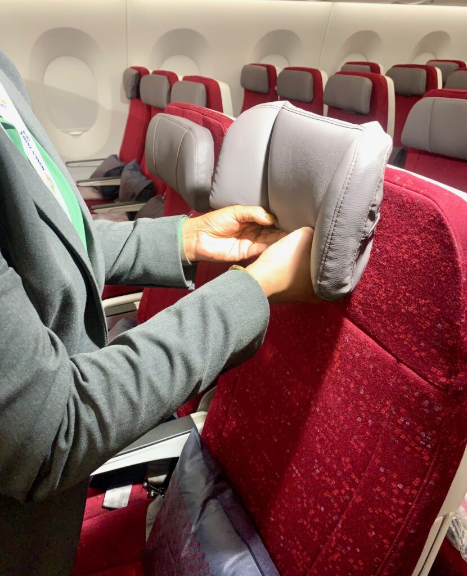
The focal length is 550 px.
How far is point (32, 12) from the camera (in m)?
2.988
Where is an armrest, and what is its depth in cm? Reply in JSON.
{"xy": [156, 442], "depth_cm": 108.0}
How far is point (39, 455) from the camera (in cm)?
63.8
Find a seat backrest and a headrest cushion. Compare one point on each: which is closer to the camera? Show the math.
Seat backrest: at (134, 116), depth ≈ 299.6 cm
Headrest cushion: at (309, 183), depth ≈ 77.6 cm
Depths: 77.6 < 299.6
Answer: headrest cushion
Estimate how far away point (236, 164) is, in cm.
90.9
